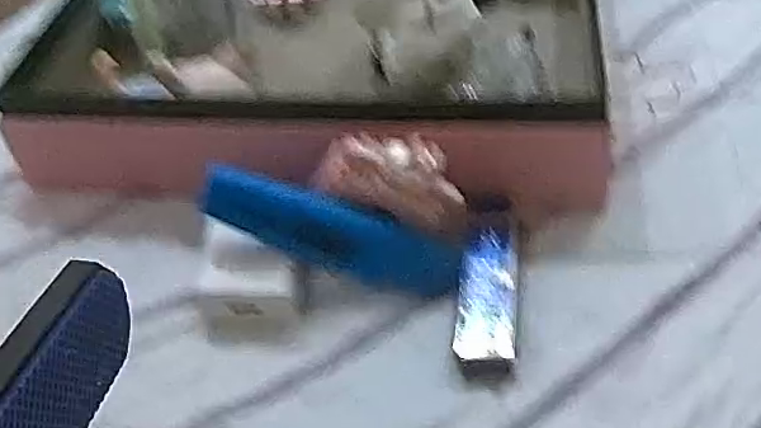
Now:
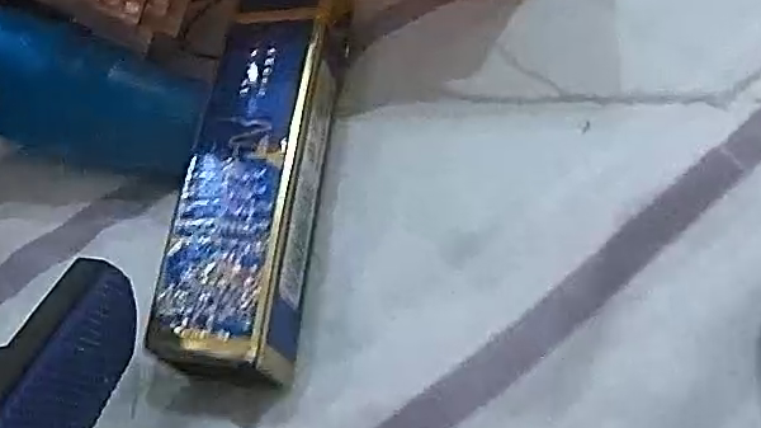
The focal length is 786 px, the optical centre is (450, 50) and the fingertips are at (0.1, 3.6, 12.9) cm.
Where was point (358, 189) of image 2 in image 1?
[535, 293]
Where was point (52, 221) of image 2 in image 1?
[378, 313]
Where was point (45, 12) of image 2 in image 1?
[386, 214]
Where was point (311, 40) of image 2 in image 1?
[511, 230]
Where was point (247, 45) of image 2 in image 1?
[480, 229]
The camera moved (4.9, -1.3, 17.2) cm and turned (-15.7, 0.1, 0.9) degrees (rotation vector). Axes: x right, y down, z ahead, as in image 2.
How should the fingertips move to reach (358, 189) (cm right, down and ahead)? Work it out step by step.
In image 1: (535, 293)
Lens distortion: small
Without the rotation = (535, 293) rotated by (15.7, -0.1, -0.9) degrees = (532, 69)
Parallax in x = 532 - 358 = 174 px
Pixels from centre = 532 - 450 = 82 px
Depth = (focal length · move right - pixels from centre · move ahead) / parallax = (786 · 4.9 - 82 · 17.2) / 174 = (3851.4 - 1410.4) / 174 = 2441 / 174 = 14.0 cm
Right of the camera = (x - centre x) · depth / focal length = (358 - 450) · 14.0 / 786 = -1.6 cm
Down from the camera = (y - centre y) · depth / focal length = (189 - 50) · 14.0 / 786 = 2.5 cm
Offset = (right, down, depth) - fingertips = (-1.6, 2.5, 14.0) - (0.1, 3.6, 12.9) = (-1.7, -1.1, 1.1) cm
Would the fingertips close on that exact spot? maybe
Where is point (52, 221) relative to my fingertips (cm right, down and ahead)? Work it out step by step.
In image 1: (378, 313)
Lens distortion: too large to triangulate
Depth ≈ 13.3 cm
Right of the camera ≈ -7.6 cm
Down from the camera ≈ 3.2 cm
Offset = (right, down, depth) - fingertips = (-7.6, 3.2, 13.3) - (0.1, 3.6, 12.9) = (-7.7, -0.4, 0.4) cm
Would the fingertips close on that exact spot? no
